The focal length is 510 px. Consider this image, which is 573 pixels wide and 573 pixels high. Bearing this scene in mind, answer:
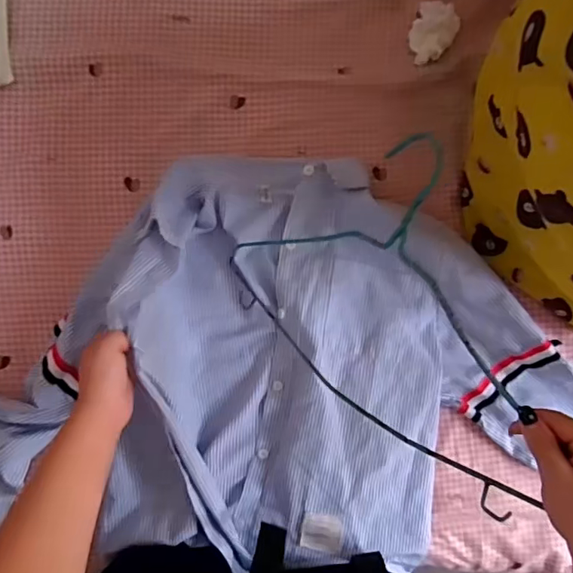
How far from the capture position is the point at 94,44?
663 millimetres

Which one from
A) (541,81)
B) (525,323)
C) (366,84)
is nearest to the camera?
(541,81)

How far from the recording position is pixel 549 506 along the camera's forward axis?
0.336 metres

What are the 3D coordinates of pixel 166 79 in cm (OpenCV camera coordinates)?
(-15.0, -25.9, 66.1)

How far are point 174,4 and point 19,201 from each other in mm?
318

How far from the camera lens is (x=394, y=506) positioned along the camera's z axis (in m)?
0.612

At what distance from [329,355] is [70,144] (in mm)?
417

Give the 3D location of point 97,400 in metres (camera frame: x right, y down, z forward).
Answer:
(-0.168, 0.104, 0.457)

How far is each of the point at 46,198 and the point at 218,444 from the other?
37.4 cm

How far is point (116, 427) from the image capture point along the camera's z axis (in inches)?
18.54

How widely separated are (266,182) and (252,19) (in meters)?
0.218

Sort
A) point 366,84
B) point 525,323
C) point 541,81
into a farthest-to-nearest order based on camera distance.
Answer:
point 366,84, point 525,323, point 541,81

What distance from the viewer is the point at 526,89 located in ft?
1.407

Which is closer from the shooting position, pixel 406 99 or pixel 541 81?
pixel 541 81

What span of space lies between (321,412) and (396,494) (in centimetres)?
14.3

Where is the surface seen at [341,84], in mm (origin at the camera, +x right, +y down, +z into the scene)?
(72, -259, 666)

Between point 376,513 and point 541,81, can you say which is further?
point 376,513

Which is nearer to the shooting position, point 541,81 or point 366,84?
point 541,81

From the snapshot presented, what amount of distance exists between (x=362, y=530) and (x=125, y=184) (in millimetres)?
518

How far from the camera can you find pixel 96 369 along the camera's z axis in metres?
0.469

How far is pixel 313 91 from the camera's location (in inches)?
26.23

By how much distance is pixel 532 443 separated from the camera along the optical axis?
35.3cm

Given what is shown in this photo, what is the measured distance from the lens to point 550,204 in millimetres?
457
